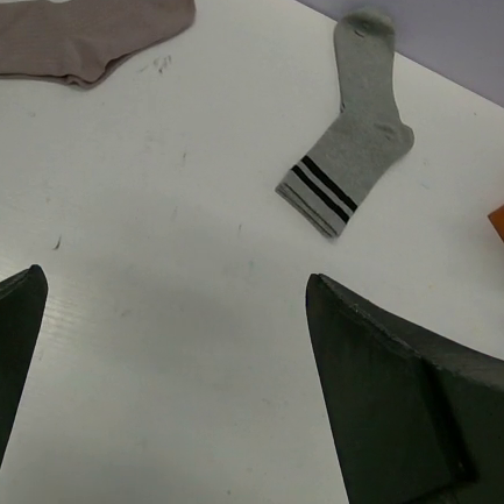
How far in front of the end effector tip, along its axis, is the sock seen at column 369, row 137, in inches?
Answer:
Approx. 12.7 in
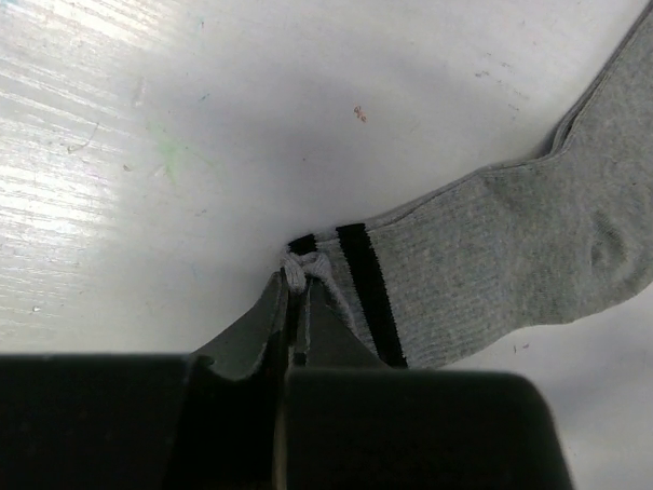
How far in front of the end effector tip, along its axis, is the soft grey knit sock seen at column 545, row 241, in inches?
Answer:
Approx. 1.4 in
